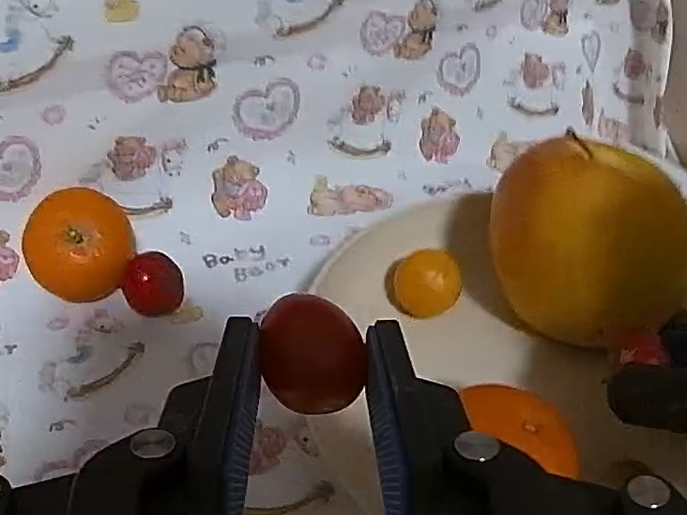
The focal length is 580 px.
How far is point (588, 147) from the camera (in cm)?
20.4
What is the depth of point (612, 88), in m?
0.413
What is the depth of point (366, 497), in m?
0.143
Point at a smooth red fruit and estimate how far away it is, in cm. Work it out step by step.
Location: (312, 354)
Edges: (313, 295), (313, 415)
Apparent size = 415 - 295 = 120 px
True size ≈ 2.6 cm
Depth = focal length · true size / apparent size = 580 · 2.6 / 120 = 12.6 cm
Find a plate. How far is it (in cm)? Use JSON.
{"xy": [365, 255], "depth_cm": 24.2}
